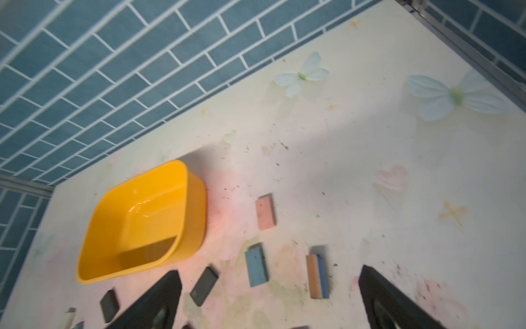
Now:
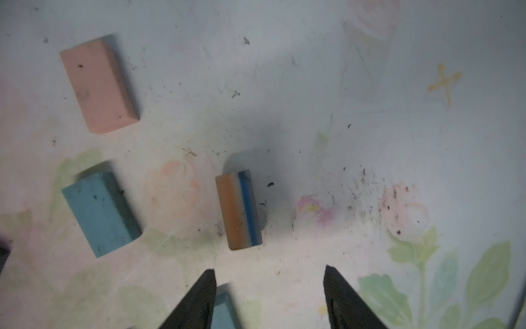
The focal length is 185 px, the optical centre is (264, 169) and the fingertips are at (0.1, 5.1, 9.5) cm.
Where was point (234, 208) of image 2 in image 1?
[314, 273]
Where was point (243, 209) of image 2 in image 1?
[318, 275]
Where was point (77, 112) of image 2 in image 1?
[255, 221]
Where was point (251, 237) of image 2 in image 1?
[322, 292]
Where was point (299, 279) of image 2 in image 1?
out of view
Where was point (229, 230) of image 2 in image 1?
[311, 287]
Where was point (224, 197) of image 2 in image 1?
[309, 267]
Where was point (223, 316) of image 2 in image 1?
out of view
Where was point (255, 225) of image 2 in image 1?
[325, 287]
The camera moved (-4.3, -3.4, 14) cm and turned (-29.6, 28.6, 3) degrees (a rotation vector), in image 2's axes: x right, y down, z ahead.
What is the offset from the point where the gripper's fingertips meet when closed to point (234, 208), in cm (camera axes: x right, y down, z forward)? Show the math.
Same point in image 1: (314, 273)
Lens distortion: small, but non-square pixels can throw off triangulation
Depth by eye: about 11.3 cm
Right of the camera: about -1.8 cm
Down from the camera: about 2.2 cm
Offset = (right, down, depth) - fingertips = (-1.8, 2.2, 11.3) - (0.1, 5.1, 9.5) = (-1.9, -2.9, 1.8) cm
Between the fingers? no
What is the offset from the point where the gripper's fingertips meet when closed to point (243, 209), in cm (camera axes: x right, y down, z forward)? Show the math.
Same point in image 1: (318, 275)
Lens distortion: small, but non-square pixels can throw off triangulation
Depth by eye: about 11.3 cm
Right of the camera = (x - centre x) * depth / focal length = (243 - 264) * 11.3 / 185 = -1.3 cm
Down from the camera = (y - centre y) * depth / focal length = (209 - 169) * 11.3 / 185 = 2.4 cm
Offset = (right, down, depth) - fingertips = (-1.3, 2.4, 11.3) - (0.1, 5.1, 9.5) = (-1.4, -2.7, 1.8) cm
Between the fingers? no
